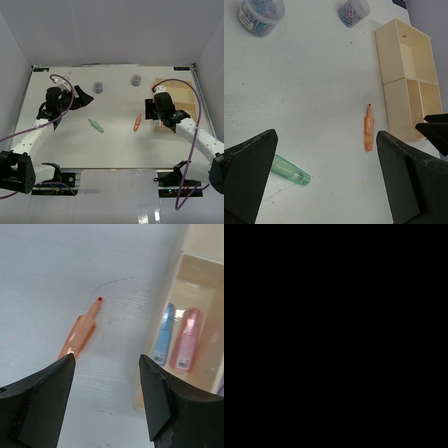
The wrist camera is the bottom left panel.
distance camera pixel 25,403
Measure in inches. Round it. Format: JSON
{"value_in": 3}
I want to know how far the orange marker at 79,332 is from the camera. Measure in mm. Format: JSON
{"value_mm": 250}
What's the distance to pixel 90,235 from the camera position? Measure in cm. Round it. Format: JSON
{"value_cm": 26}
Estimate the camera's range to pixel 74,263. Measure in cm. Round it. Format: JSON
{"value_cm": 26}
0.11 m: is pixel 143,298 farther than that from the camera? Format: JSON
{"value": true}
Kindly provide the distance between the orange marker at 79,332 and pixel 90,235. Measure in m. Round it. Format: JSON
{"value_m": 0.14}
